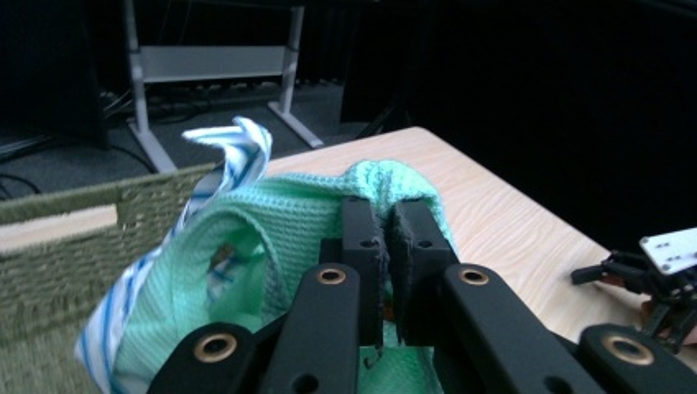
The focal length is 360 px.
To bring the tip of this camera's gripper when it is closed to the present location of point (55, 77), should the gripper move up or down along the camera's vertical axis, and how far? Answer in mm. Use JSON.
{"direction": "up", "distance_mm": 399}

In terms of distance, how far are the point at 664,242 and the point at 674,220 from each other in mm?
1042

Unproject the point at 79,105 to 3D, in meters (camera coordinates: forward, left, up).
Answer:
(1.196, 0.906, 0.307)

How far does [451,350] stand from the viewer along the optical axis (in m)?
0.072

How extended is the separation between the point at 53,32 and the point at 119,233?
1.139 m

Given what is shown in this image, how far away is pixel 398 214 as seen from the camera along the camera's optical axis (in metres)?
0.093

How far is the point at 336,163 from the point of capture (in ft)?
1.997

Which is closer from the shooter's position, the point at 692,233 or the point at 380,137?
the point at 692,233

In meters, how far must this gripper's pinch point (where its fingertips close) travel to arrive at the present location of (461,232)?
0.465

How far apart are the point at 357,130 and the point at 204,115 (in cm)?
85.6

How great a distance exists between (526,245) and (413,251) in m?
0.554

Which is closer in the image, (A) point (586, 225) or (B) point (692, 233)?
(B) point (692, 233)

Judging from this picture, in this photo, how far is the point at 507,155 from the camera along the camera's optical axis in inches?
60.89

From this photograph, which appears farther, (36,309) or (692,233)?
(692,233)

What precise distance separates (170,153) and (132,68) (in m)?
0.373

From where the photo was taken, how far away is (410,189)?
10.6 centimetres

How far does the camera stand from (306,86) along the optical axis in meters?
2.452

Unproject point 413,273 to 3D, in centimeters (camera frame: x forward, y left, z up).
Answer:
(7.9, -1.5, -1.7)

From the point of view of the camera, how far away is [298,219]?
114 mm

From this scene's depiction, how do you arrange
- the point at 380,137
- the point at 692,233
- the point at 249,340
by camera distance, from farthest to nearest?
1. the point at 380,137
2. the point at 692,233
3. the point at 249,340

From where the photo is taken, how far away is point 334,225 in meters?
0.109

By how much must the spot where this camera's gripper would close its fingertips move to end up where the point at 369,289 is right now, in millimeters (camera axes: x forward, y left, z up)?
(-33, 6, -14)

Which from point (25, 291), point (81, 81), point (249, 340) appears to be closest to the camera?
point (249, 340)

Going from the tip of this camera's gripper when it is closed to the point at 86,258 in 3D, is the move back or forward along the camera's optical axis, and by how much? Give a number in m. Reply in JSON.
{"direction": "forward", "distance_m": 0.202}

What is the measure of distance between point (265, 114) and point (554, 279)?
1832mm

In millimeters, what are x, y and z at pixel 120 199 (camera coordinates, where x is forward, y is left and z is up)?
(303, 194, -3)

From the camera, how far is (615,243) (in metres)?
1.315
